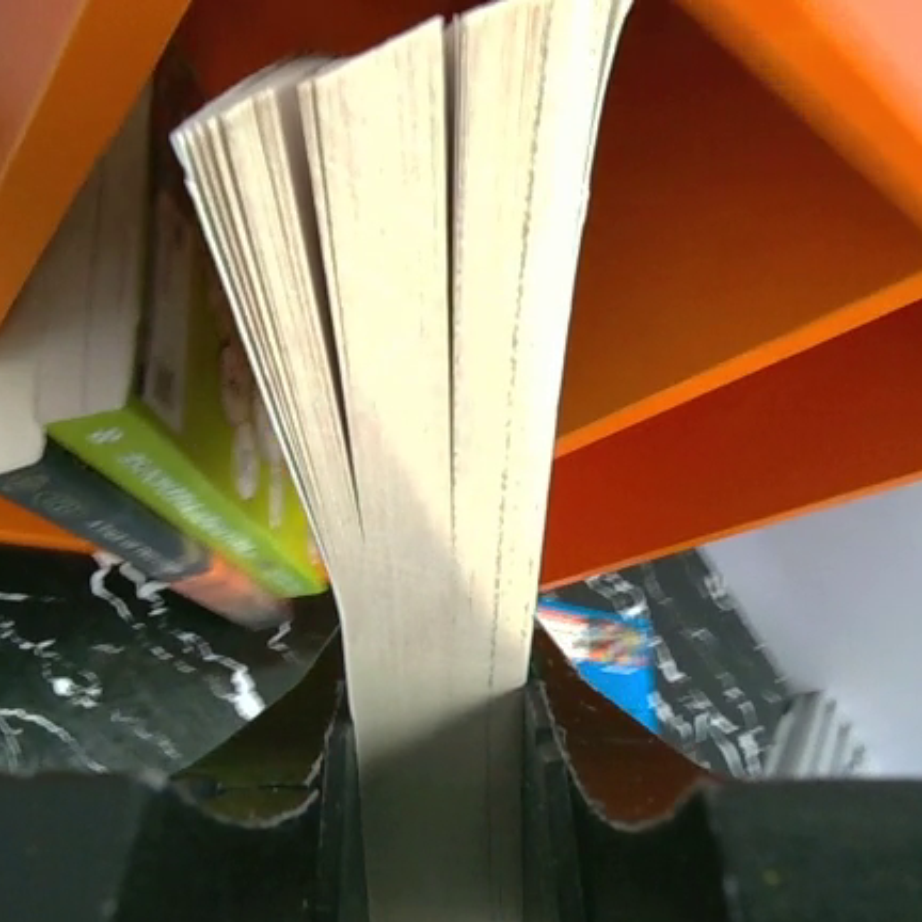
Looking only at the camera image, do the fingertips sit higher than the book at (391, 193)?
no
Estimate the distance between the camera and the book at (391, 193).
~2.6 inches
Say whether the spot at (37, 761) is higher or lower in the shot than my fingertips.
lower
